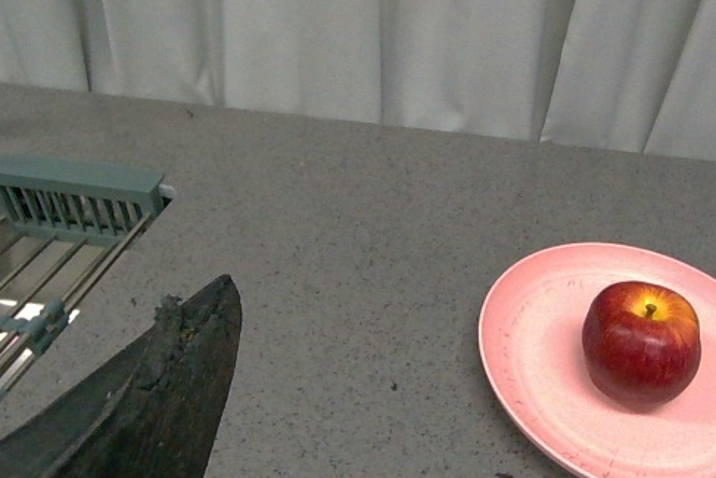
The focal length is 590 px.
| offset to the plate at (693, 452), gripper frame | Right: 16.4 cm, down: 27.2 cm and forward: 16.3 cm. |
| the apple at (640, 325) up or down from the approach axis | Down. |
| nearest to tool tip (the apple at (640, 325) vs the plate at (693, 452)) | The apple. |
